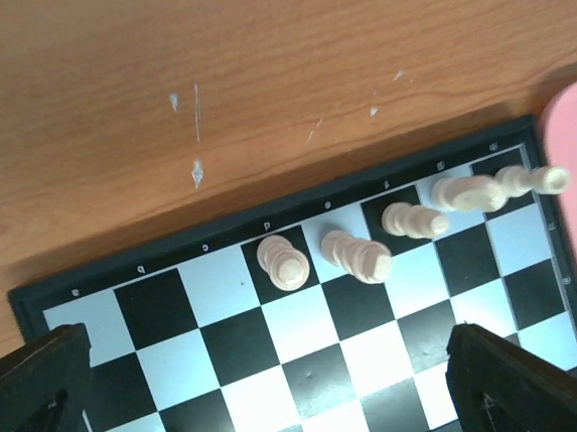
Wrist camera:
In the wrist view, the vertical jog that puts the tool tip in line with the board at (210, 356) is 0.074 m down.
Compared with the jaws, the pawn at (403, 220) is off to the right.
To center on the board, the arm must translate left.
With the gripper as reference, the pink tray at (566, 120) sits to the right.
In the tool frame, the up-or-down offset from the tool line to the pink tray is 0.022 m up.
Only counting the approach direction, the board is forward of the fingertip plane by 0.070 m.
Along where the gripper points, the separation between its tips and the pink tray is 0.154 m.
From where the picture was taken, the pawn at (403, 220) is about 0.180 m away.
